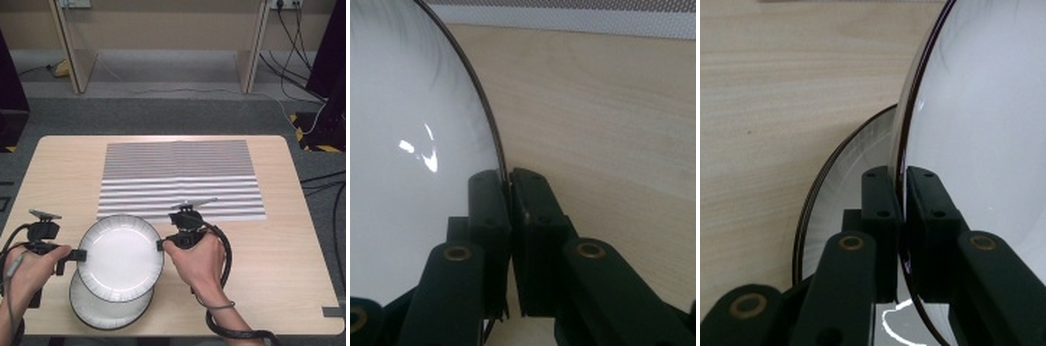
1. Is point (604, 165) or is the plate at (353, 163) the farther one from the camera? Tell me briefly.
Point (604, 165), I'd say.
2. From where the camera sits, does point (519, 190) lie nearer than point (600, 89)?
yes
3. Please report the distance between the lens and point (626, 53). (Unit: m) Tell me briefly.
It's 0.198 meters away.
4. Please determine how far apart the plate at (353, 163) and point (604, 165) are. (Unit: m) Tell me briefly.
approx 0.131 meters
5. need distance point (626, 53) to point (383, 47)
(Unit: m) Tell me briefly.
Just about 0.132 meters.
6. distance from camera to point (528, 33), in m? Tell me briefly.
Its depth is about 0.221 meters.
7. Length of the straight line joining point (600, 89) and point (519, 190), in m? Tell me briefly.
Straight line: 0.126 meters.
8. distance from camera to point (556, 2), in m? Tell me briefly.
It's about 0.218 meters away.
